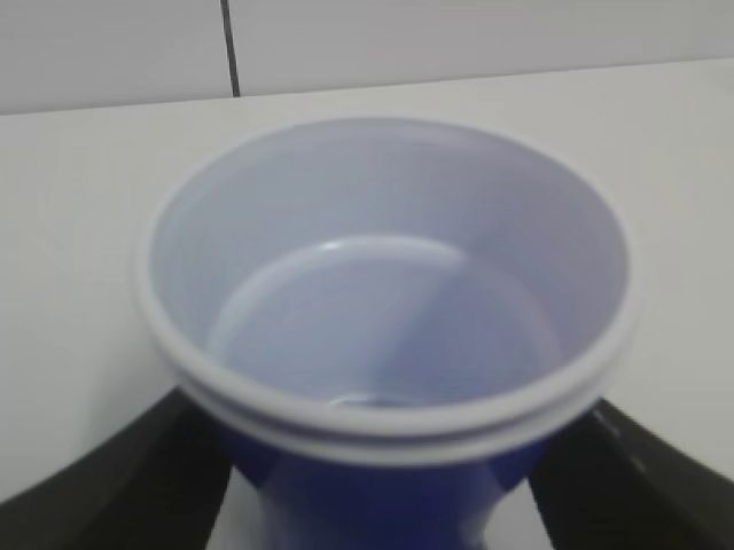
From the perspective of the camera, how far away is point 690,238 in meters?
0.226

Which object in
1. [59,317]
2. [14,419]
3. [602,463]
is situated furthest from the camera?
[59,317]

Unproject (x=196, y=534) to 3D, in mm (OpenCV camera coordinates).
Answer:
(-30, 48, 99)

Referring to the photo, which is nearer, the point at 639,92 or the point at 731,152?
the point at 731,152

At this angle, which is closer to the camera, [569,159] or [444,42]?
[569,159]

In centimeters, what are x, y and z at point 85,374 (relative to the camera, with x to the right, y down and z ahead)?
(-8.3, 3.5, 16.8)

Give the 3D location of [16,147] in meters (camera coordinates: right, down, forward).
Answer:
(-0.167, -0.052, 0.272)

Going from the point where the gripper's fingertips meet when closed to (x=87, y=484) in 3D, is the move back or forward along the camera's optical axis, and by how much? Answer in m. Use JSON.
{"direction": "back", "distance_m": 0.046}

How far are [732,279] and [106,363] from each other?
0.216 m

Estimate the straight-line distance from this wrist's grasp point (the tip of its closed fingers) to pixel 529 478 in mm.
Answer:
34

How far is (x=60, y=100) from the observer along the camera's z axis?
30.5cm

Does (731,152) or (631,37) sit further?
(631,37)

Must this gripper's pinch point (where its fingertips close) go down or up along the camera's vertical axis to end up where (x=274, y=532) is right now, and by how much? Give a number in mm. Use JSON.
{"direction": "down", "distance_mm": 31}

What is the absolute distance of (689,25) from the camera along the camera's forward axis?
1.239 feet

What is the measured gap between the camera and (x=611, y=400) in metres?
0.164

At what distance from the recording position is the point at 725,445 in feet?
0.502

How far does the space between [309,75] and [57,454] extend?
0.246 meters

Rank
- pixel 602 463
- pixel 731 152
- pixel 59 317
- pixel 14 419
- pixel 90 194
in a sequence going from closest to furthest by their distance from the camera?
pixel 602 463
pixel 14 419
pixel 59 317
pixel 90 194
pixel 731 152

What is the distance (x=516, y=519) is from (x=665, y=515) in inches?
3.00

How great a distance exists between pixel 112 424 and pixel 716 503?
0.141 metres

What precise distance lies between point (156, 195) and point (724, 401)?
0.720ft

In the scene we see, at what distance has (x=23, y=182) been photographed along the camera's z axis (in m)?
0.248

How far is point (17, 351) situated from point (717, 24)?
0.443 meters

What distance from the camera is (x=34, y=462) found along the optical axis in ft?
0.476

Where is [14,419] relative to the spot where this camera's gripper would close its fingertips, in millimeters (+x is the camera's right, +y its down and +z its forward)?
(-98, 13, 34)

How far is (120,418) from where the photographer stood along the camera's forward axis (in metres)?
0.156

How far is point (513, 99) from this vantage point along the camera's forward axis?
33.0 cm
